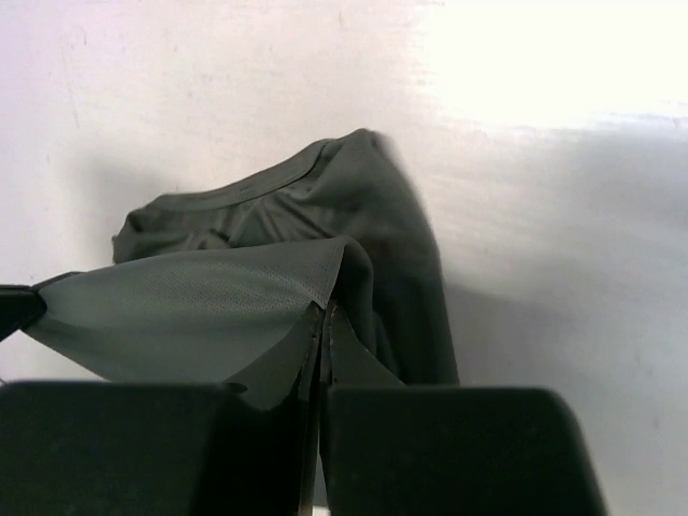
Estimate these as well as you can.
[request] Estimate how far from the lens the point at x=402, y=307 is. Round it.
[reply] I'd say 20cm.
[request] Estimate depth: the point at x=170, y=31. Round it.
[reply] 25cm from the camera.
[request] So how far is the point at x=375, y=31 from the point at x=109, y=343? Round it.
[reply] Straight line: 23cm.
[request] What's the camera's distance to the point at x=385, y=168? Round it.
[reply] The depth is 20cm.
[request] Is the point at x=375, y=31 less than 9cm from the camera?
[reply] nope
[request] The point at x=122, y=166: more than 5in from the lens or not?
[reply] yep
